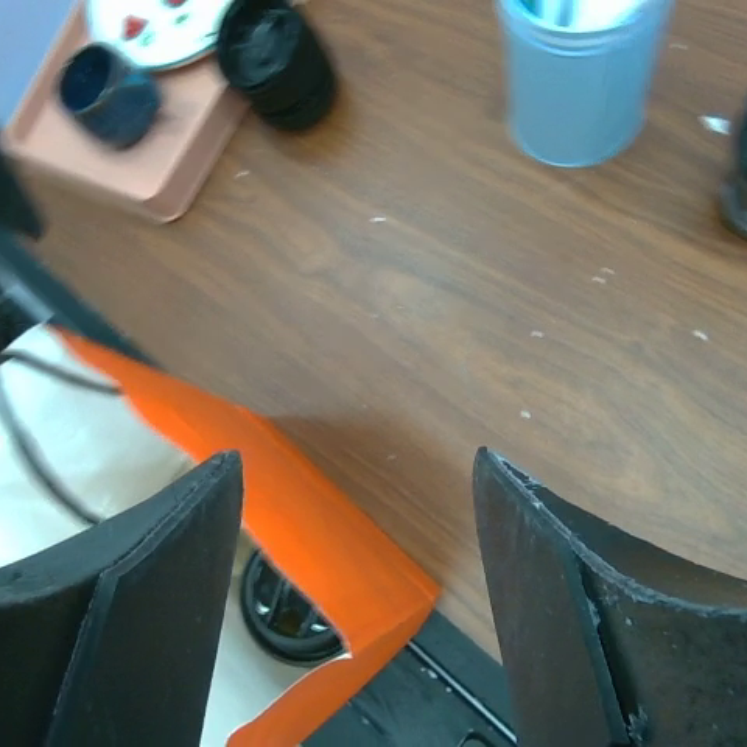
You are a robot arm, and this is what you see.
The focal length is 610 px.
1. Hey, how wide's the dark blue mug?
3.6 inches
